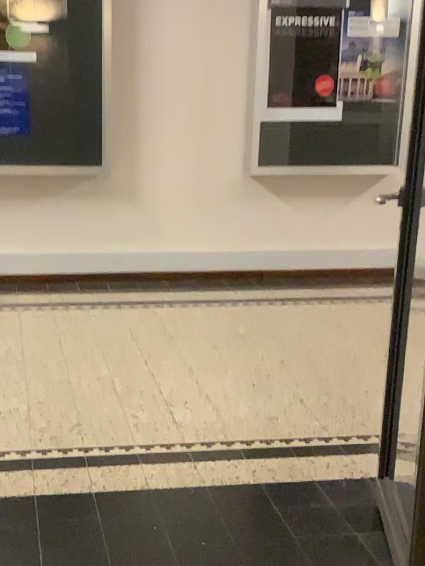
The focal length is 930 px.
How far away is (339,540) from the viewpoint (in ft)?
9.66

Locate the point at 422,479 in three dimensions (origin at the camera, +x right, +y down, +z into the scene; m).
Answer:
(0.56, 0.53, 2.53)

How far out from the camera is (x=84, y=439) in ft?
11.8

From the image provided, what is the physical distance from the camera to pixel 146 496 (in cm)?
318

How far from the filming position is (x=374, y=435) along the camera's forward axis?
3752mm

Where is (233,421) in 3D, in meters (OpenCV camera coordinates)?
(0.09, 0.58, 3.85)

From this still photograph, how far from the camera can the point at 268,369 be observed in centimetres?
450

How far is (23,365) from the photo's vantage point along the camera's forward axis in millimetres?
4449

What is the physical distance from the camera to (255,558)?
281 centimetres

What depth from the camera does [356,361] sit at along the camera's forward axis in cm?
467

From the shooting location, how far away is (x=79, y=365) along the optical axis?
14.6 ft
